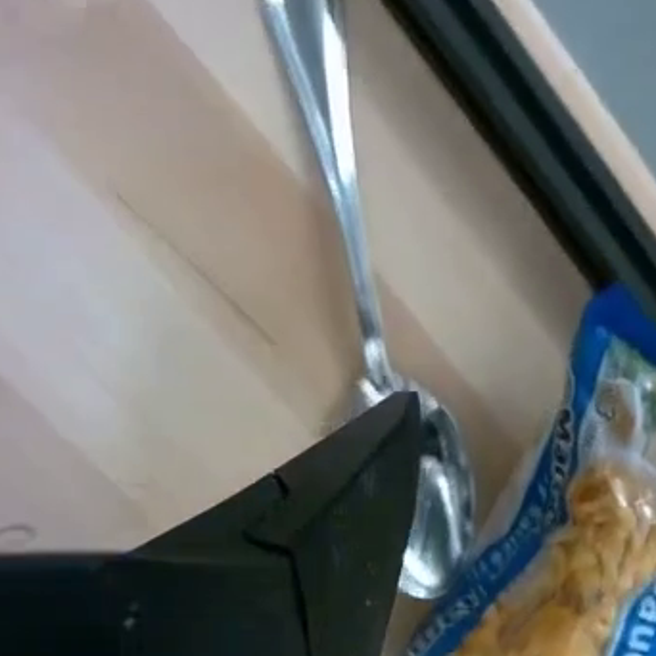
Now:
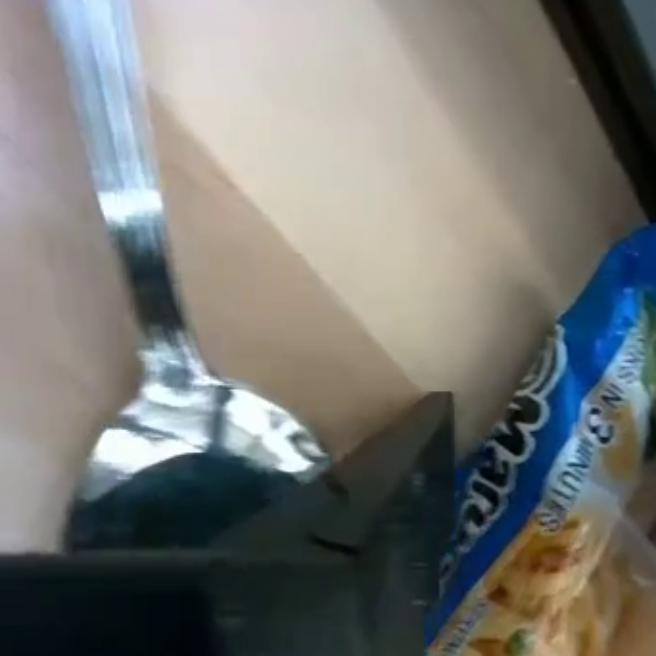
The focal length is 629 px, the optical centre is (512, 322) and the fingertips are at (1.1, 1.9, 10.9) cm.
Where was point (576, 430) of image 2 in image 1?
[588, 416]
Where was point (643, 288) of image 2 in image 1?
[609, 326]
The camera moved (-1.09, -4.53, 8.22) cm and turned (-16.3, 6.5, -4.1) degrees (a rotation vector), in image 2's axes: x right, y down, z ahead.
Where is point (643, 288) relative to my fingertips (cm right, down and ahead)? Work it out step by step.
Same point in image 1: (609, 326)
Lens distortion: small
With the camera's turn undone = (609, 326) rotated by (16.3, -6.5, 4.1) degrees = (545, 148)
Shift in y = 148 − 288 = -140 px
Pixels from centre = 148 − 322 = -174 px
Depth = (focal length × move down − pixels from centre × move ahead) / shift = (629 × (-4.53) − (-174) × 8.22) / (-140) = (-2849.37 − (-1430.28)) / (-140) = -1419.09 / (-140) = 10.1 cm
Right of the camera = (x − centre x) × depth / focal length = (643 − 512) × 10.1 / 629 = 2.1 cm
Down from the camera = (y − centre y) × depth / focal length = (288 − 322) × 10.1 / 629 = -0.5 cm
Offset = (right, down, depth) − fingertips = (2.1, -0.5, 10.1) − (1.1, 1.9, 10.9) = (1.0, -2.4, -0.8) cm
Between the fingers? no
